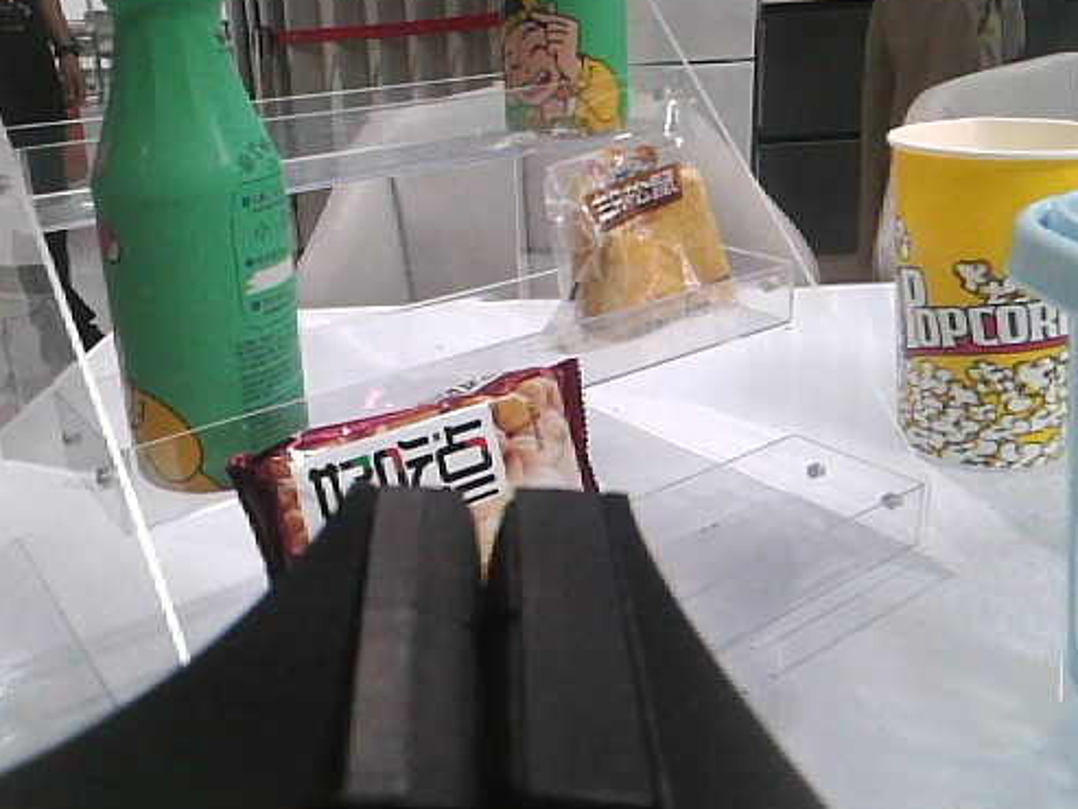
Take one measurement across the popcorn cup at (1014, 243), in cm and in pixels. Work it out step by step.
Physical size: about 19.5 cm
Endpoints: (1014, 119), (1014, 466)
Size in pixels = 466 - 119 = 347 px
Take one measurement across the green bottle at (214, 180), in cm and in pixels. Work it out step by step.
Physical size: about 6.2 cm
Endpoints: (94, 197), (280, 172)
Size in pixels = sqrt((280 - 94)^2 + (197 - 172)^2) = 188 px
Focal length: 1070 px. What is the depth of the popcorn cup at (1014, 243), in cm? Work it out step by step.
Depth = focal length * physical size / size in pixels = 1070 * 19.5 / 347 = 60.1 cm
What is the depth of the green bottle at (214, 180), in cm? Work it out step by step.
Depth = focal length * physical size / size in pixels = 1070 * 6.2 / 188 = 35.3 cm
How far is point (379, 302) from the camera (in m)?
1.125
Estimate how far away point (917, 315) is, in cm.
58.4
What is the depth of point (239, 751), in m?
0.070
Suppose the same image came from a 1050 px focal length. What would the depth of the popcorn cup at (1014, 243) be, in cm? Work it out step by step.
Depth = focal length * physical size / size in pixels = 1050 * 19.5 / 347 = 59.0 cm
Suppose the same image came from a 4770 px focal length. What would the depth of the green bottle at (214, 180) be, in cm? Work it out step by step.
Depth = focal length * physical size / size in pixels = 4770 * 6.2 / 188 = 157.3 cm
